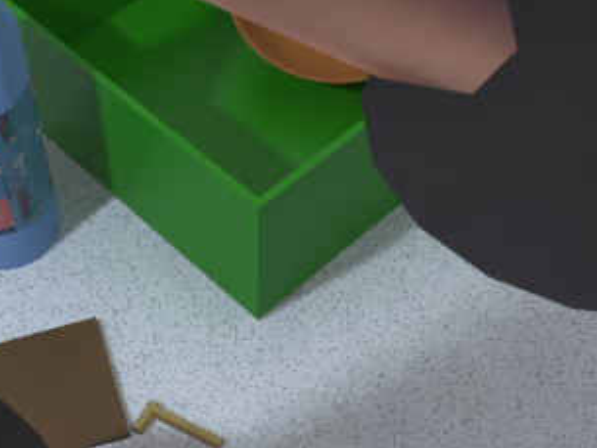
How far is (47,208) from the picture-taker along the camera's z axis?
0.77 meters

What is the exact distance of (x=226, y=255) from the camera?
740mm

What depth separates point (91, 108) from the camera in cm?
76.3

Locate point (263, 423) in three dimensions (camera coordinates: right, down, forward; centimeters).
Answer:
(-2.2, 12.5, 71.9)

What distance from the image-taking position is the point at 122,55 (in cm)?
90.8

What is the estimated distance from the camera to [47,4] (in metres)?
0.87

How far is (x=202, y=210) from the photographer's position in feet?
2.38

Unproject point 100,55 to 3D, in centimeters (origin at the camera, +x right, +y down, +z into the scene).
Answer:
(-15.8, -13.5, 90.7)

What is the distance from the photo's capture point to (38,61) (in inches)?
30.85

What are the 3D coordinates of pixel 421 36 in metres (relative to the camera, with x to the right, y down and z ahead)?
(0.026, -0.040, 0.249)

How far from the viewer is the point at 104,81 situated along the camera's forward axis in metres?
0.73

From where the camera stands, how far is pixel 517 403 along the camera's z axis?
28.95 inches
